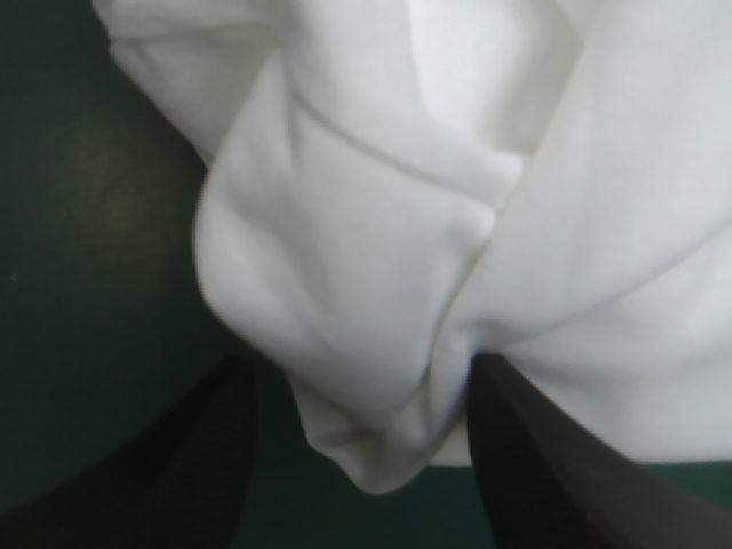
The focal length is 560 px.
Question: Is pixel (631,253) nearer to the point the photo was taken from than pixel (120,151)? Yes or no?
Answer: Yes

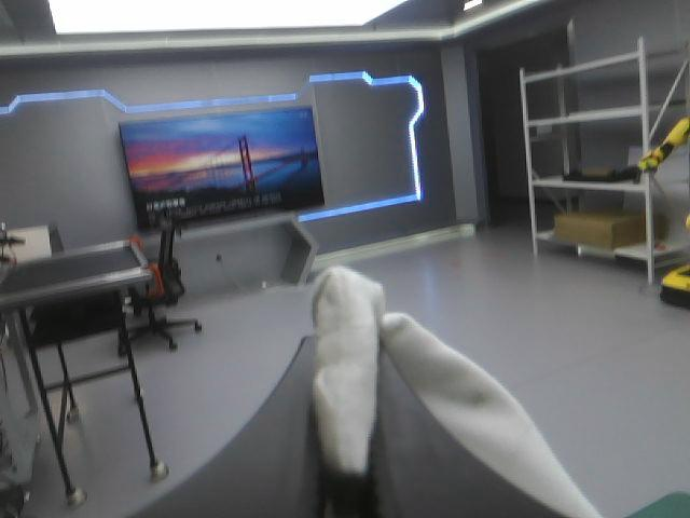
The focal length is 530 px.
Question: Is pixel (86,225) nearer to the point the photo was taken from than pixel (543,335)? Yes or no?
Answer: No

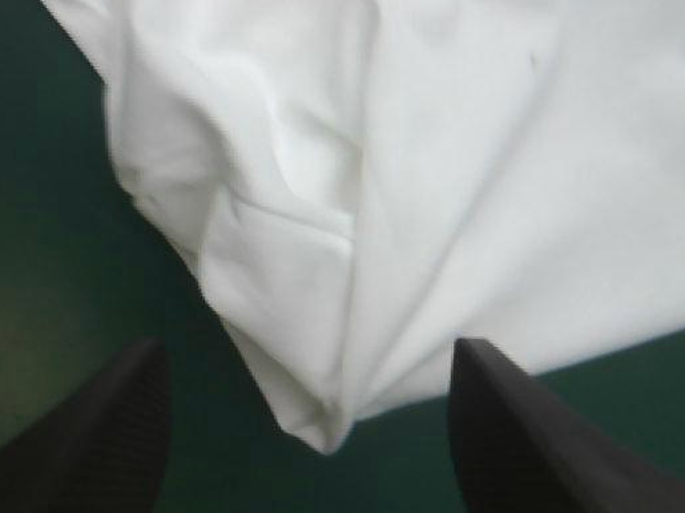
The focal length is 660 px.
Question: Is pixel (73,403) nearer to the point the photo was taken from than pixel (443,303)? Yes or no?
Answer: Yes

